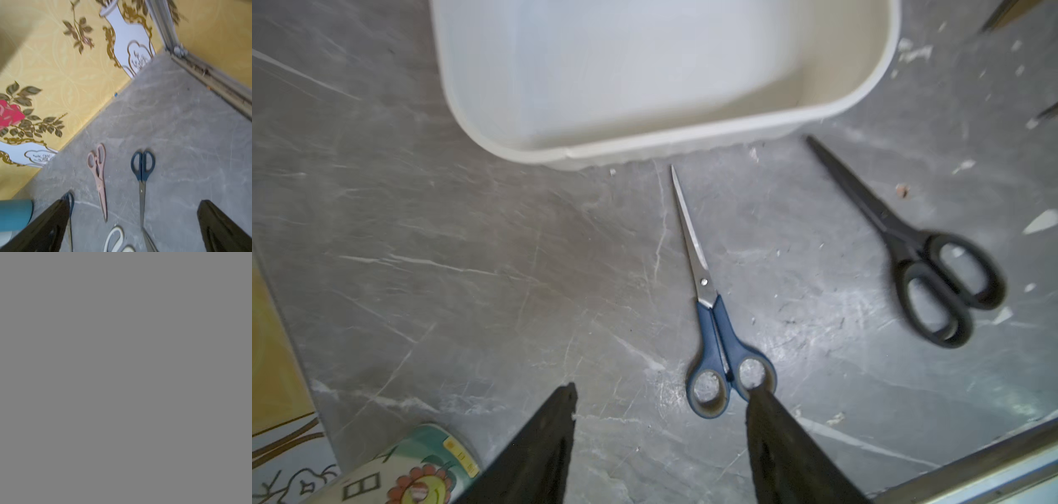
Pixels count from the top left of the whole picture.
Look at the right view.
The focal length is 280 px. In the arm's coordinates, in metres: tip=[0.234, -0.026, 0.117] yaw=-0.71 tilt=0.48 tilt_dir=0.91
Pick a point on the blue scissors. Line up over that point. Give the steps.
Blue scissors: pixel (710, 305)
Going straight down, the gripper lands at: (661, 317)
Gap right in the picture ≈ 0.036 m
Gap up in the picture ≈ 0.009 m
Picture right, in the arm's axes = (cos(yaw), sin(yaw)) = (cos(-0.71), sin(-0.71)) = (0.758, -0.652)
Picture up, in the arm's axes = (-sin(yaw), cos(yaw)) = (0.652, 0.758)
Move = gap right · picture right + gap up · picture up = 0.036 · (0.758, -0.652) + 0.009 · (0.652, 0.758) = (0.033, -0.017) m
Target = tip + move = (0.234, -0.026) + (0.033, -0.017) = (0.267, -0.043) m
Length of the move = √(0.033² + (-0.017)²) = 0.037 m
Lined up to begin with (within 0.02 m)? 0.037 ≥ 0.02, so no
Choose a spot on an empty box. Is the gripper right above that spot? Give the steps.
Empty box: pixel (863, 87)
Going straight down, the gripper lands at: (661, 317)
Gap right in the picture ≈ 0.108 m
Gap up in the picture ≈ 0.127 m
Picture right, in the arm's axes = (cos(yaw), sin(yaw)) = (cos(-0.71), sin(-0.71)) = (0.758, -0.652)
Picture up, in the arm's axes = (-sin(yaw), cos(yaw)) = (0.652, 0.758)
Move = gap right · picture right + gap up · picture up = 0.108 · (0.758, -0.652) + 0.127 · (0.652, 0.758) = (0.165, 0.026) m
Target = tip + move = (0.234, -0.026) + (0.165, 0.026) = (0.399, 0.000) m
Length of the move = √(0.165² + 0.026²) = 0.167 m
Lined up (within 0.02 m)? 0.167 ≥ 0.02, so no
